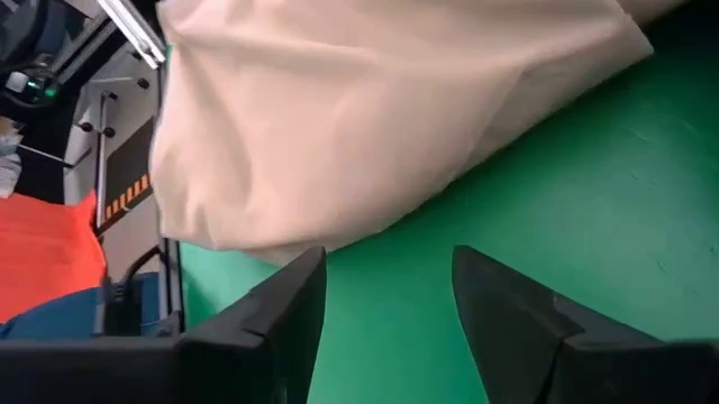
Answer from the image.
Prompt: What's the left-right separation from the fingertips to the tan cloth at x=345, y=100?
Response: Left 0.017m

Prompt: would 0.095m of forward travel leave the gripper short of the tan cloth at x=345, y=100
Response: Nope

Prompt: by how far is the tan cloth at x=345, y=100 above or below the gripper axis in the wrist cam image
Response: Up 0.043m

